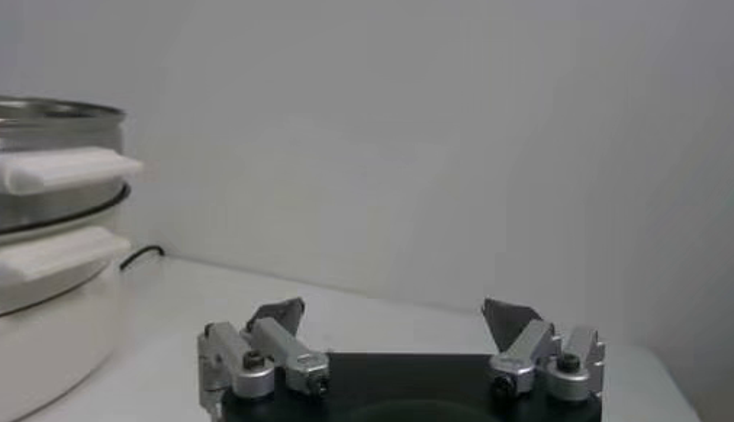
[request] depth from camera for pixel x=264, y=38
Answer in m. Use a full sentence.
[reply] Seen from the camera, pixel x=264, y=38 lies at a depth of 0.589 m.
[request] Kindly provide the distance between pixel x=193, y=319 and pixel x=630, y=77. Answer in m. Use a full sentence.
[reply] The distance from pixel x=193, y=319 to pixel x=630, y=77 is 0.531 m.
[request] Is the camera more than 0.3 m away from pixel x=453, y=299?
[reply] Yes.
